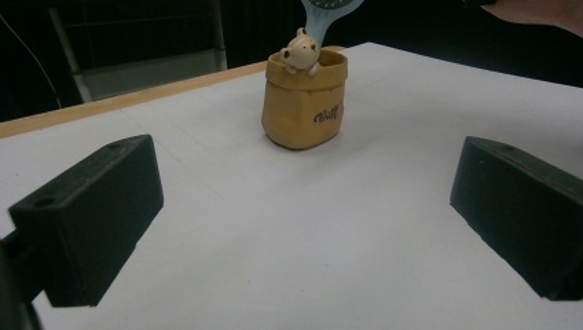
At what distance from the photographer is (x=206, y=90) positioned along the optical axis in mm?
422

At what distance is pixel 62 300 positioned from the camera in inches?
2.37

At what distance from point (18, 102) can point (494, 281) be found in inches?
68.70

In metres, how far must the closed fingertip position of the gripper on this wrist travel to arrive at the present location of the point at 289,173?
0.15

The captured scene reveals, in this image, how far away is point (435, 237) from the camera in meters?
0.20

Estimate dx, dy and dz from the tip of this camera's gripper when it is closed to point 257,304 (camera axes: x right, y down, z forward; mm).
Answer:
(-23, 80, 53)

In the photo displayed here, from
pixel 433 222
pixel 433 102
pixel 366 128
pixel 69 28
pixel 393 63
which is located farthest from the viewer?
pixel 69 28

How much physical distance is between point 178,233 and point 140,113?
215mm

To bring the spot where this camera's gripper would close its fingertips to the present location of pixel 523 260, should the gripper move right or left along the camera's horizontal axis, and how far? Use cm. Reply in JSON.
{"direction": "right", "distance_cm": 5.2}

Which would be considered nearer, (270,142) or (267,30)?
(270,142)

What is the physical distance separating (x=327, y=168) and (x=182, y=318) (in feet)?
0.54

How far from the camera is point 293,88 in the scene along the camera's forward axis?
258 millimetres

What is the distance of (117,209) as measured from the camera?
7.0cm

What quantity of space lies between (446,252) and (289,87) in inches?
6.86

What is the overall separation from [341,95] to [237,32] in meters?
1.84

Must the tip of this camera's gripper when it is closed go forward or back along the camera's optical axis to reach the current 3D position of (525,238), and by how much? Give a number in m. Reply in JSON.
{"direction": "back", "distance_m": 0.036}

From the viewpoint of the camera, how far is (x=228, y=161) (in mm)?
274

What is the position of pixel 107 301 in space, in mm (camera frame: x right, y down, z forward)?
(-100, 74, 160)

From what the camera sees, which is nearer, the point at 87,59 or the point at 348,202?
the point at 348,202

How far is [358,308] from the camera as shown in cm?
16.0

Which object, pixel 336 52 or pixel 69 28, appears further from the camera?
pixel 69 28

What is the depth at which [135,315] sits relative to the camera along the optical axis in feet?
0.51

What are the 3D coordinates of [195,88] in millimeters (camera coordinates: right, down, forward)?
(-148, -118, 458)

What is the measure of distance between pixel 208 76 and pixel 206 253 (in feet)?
1.28

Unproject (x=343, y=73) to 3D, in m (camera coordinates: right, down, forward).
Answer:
(0.047, -0.085, 0.274)

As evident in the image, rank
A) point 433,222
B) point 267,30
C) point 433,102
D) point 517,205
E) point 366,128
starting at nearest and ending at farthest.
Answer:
point 517,205 < point 433,222 < point 366,128 < point 433,102 < point 267,30

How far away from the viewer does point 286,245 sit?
19.5 cm
